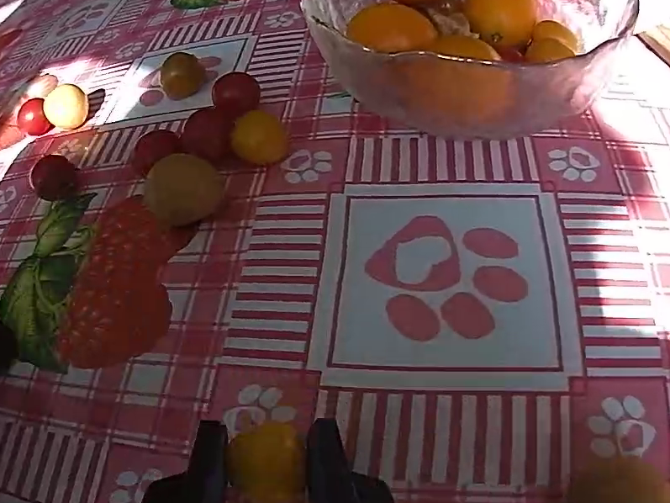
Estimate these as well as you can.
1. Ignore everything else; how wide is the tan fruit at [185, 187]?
1.0 inches
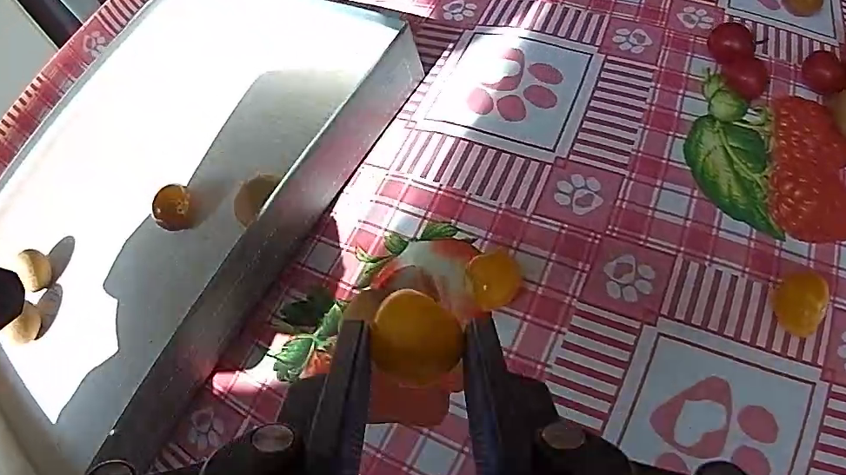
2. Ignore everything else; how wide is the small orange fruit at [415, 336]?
0.9 inches
